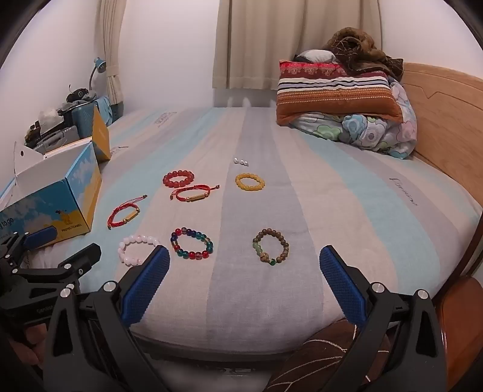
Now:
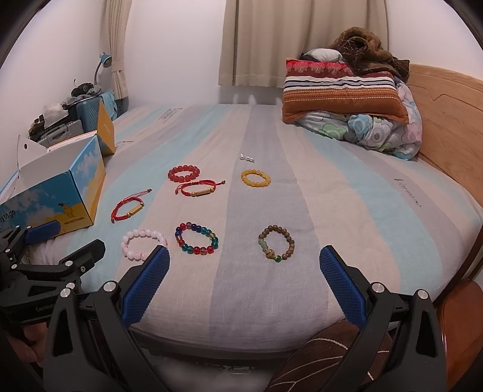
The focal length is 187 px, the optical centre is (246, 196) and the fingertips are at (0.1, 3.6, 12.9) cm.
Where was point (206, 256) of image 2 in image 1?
[201, 261]
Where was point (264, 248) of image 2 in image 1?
[259, 252]
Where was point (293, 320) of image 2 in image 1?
[290, 322]
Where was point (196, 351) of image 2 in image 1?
[195, 354]
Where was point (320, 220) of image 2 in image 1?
[316, 222]
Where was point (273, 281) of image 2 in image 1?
[269, 284]
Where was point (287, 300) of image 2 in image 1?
[283, 303]
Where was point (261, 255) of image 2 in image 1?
[256, 259]
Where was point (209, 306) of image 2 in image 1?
[205, 309]
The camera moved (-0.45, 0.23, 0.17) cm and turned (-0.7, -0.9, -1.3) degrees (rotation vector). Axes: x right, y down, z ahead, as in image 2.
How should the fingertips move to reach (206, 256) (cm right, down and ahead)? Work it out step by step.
In image 1: (201, 261)
Lens distortion: small
Without the rotation = (201, 261) rotated by (0.7, 0.9, 1.3) degrees = (203, 257)
Shift in x = 203 - 206 = -3 px, too small to triangulate
Depth by eye ≈ 24.1 cm
Right of the camera ≈ -5.4 cm
Down from the camera ≈ 8.2 cm
From the fingertips = (right, down, depth) - fingertips = (-5.4, 8.2, 24.1) - (0.1, 3.6, 12.9) = (-5.5, 4.6, 11.2) cm
Is that point where the fingertips would close? no
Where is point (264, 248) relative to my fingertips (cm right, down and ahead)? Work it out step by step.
In image 1: (259, 252)
Lens distortion: small
Without the rotation = (259, 252) rotated by (0.7, 0.9, 1.3) degrees = (261, 250)
Shift in x = 261 - 264 = -3 px, too small to triangulate
Depth by eye ≈ 25.5 cm
Right of the camera ≈ 2.6 cm
Down from the camera ≈ 7.3 cm
From the fingertips = (right, down, depth) - fingertips = (2.6, 7.3, 25.5) - (0.1, 3.6, 12.9) = (2.5, 3.7, 12.6) cm
Is that point where the fingertips would close? no
